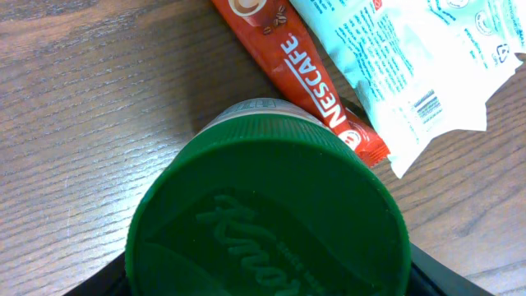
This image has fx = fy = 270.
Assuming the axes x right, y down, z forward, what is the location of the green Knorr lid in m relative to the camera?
(0.002, 0.016, 0.064)
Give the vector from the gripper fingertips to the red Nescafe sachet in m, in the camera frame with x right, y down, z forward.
(0.021, -0.069, 0.030)
